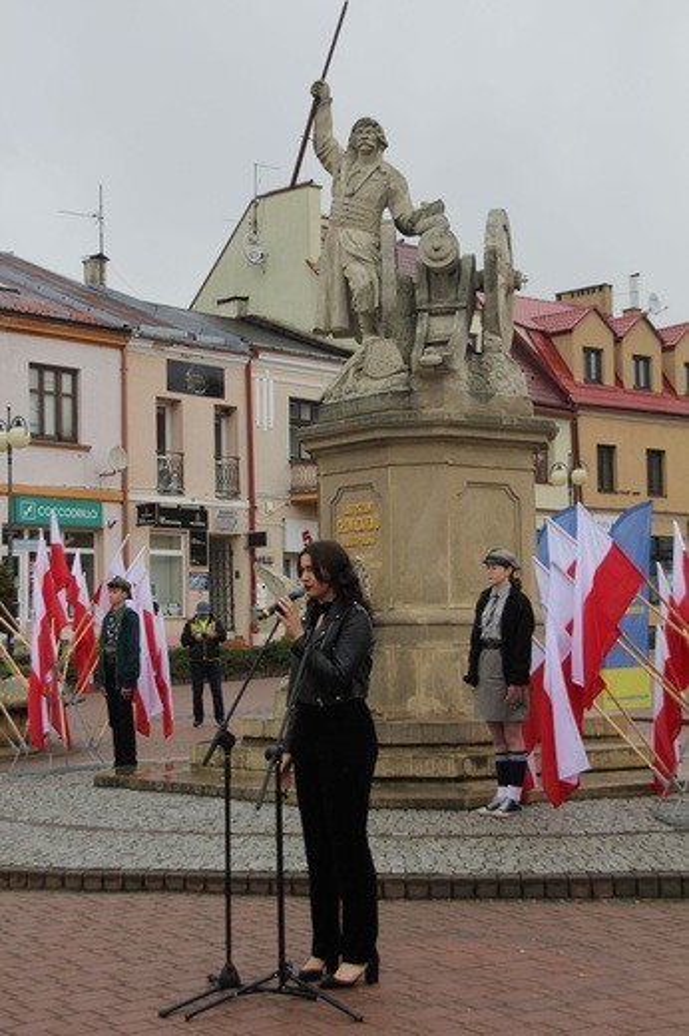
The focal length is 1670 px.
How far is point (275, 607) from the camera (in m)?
6.828
